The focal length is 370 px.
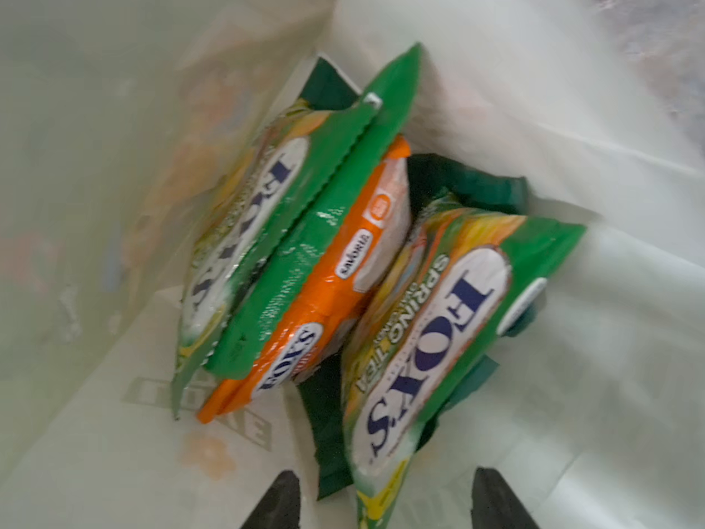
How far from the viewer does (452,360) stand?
13.6 cm

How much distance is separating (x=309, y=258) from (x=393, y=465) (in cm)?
8.2

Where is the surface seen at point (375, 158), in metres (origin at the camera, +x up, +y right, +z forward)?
(0.035, 0.009, 0.137)

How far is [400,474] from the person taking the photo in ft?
0.473

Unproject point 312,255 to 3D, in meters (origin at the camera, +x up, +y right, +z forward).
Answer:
(0.002, -0.014, 0.143)

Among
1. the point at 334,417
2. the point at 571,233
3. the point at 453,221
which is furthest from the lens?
the point at 334,417

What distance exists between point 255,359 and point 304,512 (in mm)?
74

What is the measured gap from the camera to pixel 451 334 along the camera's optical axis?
140 mm

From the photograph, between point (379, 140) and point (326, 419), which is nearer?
point (379, 140)

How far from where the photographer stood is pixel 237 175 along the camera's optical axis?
0.735 feet

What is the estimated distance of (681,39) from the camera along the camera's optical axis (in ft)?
0.727

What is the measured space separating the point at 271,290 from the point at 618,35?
0.918 feet

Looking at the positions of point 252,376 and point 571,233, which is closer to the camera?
point 571,233

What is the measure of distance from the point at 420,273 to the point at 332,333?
0.051 m

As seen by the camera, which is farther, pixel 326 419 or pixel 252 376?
pixel 326 419

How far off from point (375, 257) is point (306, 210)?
4.4 cm

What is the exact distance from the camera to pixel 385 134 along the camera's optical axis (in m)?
0.136

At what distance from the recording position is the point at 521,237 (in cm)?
13.3

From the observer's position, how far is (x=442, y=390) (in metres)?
0.138

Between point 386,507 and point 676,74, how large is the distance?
0.282 m

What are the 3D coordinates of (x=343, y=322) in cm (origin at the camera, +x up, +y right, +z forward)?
(-2.8, -0.4, 18.7)

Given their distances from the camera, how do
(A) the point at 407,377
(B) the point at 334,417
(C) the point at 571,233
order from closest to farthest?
(C) the point at 571,233, (A) the point at 407,377, (B) the point at 334,417

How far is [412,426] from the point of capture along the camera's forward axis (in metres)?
0.141
